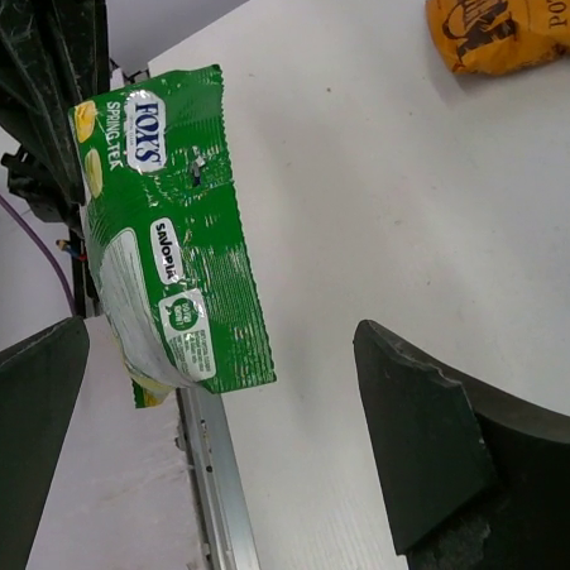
the packet at (167, 250) along-axis offset from fingertips = 21 millimeters
the orange chip bag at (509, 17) distance along gripper axis = 353 millimeters
the orange chip bag left/right from fingers = 232 millimeters to the right
